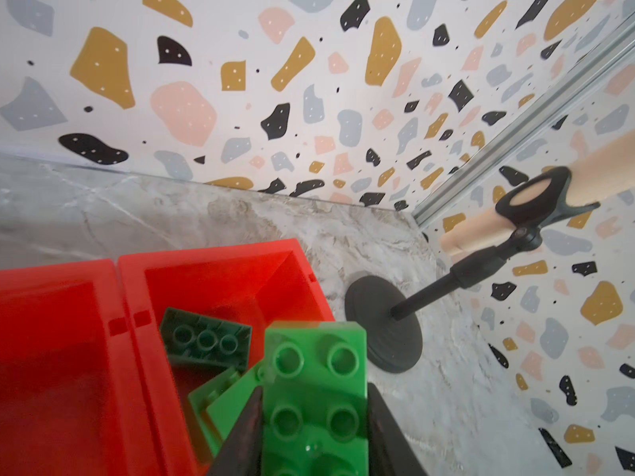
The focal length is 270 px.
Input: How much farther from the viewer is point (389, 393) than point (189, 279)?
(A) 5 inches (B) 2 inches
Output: A
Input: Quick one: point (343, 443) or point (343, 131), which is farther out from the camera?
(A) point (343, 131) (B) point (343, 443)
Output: A
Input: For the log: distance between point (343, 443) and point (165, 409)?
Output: 3 inches
